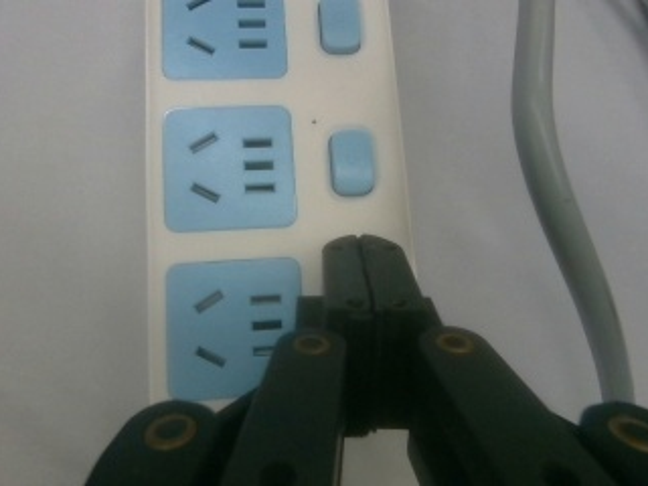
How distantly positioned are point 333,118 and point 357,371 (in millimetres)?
72

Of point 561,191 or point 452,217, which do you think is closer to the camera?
point 561,191

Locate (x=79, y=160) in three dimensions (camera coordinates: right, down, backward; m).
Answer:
(-0.079, -0.027, -0.142)

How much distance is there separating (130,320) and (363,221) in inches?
3.11

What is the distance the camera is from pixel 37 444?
12.8cm

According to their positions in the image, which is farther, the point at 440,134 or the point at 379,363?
the point at 440,134

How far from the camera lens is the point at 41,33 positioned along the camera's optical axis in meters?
0.147

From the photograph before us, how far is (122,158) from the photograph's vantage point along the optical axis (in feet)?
0.470

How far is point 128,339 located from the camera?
5.32 inches

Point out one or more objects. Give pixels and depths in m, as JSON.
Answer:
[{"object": "power strip", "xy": [225, 173], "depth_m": 0.116}]

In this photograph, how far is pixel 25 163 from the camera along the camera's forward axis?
14.0 cm

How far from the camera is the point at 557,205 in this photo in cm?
8.4

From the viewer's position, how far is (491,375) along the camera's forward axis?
0.064m

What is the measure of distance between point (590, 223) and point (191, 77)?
0.143m

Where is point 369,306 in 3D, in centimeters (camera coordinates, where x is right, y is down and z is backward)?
(0.8, 1.1, -7.7)

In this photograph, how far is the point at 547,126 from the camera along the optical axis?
0.270 ft

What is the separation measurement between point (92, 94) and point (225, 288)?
8.8 cm
